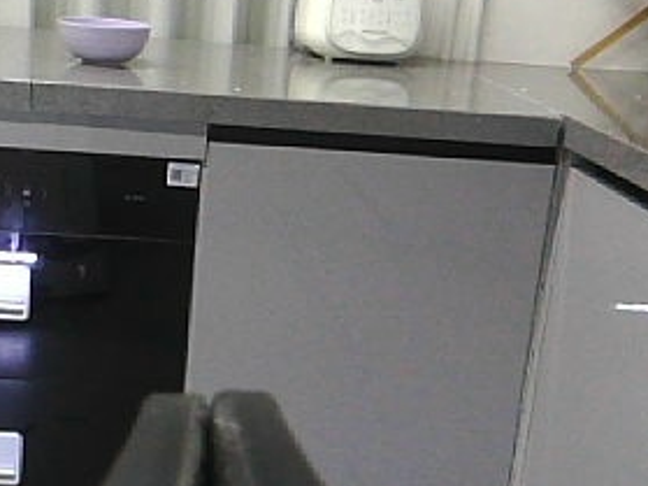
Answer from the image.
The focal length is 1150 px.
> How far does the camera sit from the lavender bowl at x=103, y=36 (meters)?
Roughly 1.55 metres.
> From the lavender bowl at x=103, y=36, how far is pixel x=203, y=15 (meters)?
It comes to 0.55 metres.
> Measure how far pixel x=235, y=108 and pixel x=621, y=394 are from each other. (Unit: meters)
It comes to 0.57 metres.
